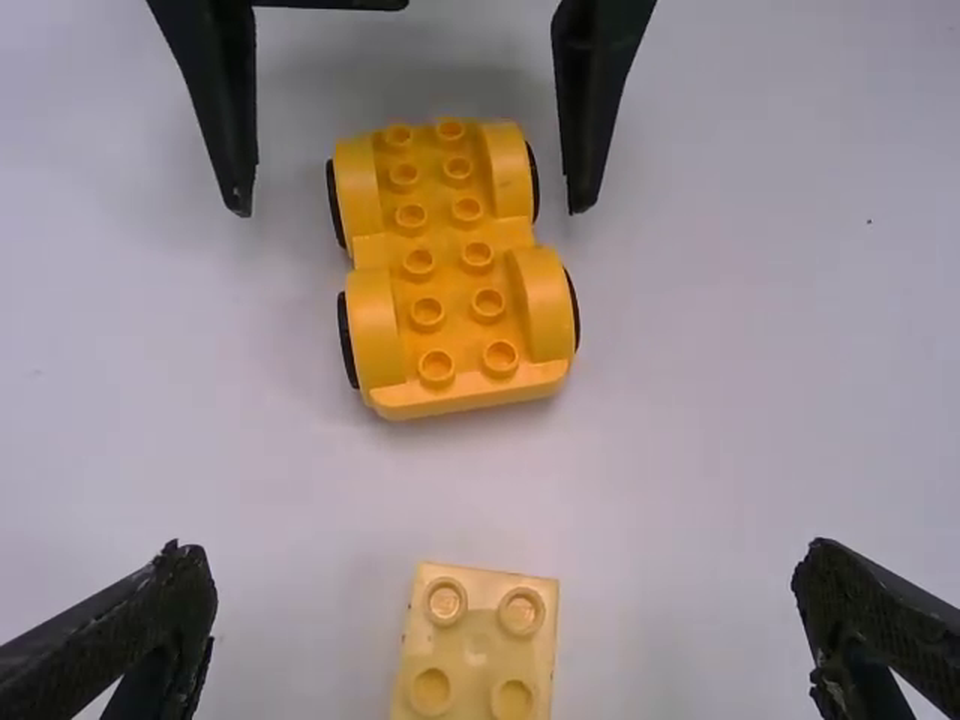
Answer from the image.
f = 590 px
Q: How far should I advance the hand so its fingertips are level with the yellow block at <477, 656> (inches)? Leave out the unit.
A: 0.4
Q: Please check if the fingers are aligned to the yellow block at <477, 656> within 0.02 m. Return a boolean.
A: False
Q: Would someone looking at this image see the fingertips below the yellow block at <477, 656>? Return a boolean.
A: False
